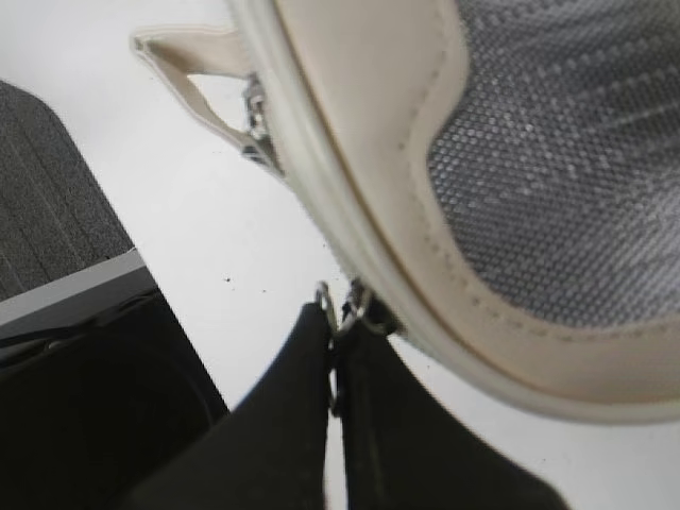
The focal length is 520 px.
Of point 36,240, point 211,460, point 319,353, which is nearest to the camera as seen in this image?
point 211,460

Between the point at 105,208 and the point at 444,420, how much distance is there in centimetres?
116.0

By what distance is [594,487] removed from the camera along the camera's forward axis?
0.701 ft

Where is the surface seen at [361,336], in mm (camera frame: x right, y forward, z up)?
(4, 98, -19)

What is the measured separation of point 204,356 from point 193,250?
0.050 metres

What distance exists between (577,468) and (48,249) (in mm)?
1182

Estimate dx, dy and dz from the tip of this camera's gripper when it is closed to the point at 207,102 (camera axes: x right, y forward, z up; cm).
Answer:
(-6.2, 12.6, 8.8)

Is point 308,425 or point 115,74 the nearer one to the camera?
point 308,425

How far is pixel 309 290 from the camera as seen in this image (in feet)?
0.777

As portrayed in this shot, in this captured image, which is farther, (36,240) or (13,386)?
(36,240)

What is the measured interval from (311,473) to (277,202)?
0.613 feet

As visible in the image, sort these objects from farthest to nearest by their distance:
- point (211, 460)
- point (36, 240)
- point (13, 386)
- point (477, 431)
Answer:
point (36, 240)
point (13, 386)
point (477, 431)
point (211, 460)

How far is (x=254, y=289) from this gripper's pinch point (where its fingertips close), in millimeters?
127

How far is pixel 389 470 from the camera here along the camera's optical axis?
61 millimetres

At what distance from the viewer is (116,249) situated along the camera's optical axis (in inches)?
43.63

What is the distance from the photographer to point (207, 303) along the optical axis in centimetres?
24.6

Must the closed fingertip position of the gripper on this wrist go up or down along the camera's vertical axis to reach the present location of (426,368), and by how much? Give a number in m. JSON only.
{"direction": "down", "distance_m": 0.032}

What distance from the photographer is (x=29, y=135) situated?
1.145 m

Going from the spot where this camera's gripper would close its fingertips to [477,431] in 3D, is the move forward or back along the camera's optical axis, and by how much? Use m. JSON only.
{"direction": "forward", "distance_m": 0.100}

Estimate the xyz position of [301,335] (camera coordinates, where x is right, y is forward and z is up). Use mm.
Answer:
(-8, 99, -19)

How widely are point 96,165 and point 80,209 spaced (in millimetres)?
971

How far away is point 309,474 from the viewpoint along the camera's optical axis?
0.199 feet

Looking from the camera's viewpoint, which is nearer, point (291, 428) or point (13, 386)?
point (291, 428)

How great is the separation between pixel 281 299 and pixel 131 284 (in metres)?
0.613

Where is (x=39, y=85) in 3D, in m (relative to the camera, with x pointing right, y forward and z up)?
(-0.155, 0.269, 0.077)

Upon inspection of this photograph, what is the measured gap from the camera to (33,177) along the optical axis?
3.761 ft

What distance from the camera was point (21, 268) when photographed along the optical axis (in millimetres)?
1152
